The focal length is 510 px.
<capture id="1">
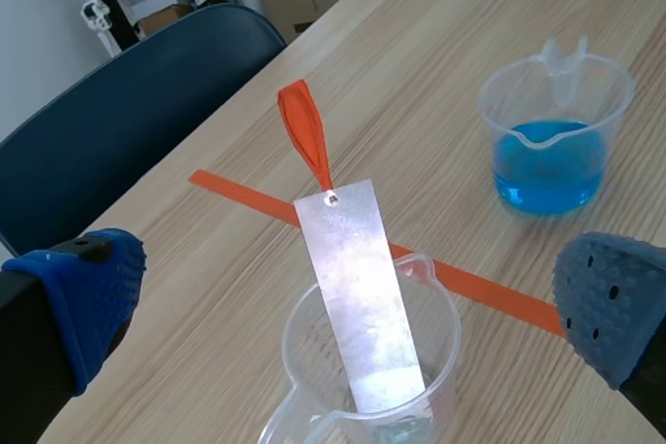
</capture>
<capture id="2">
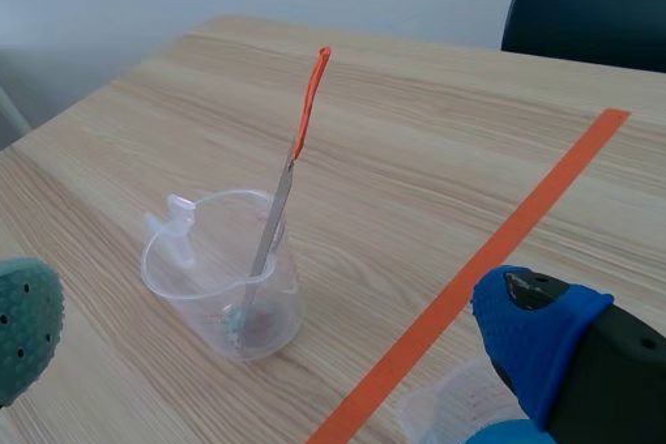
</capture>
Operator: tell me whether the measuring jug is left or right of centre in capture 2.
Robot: left
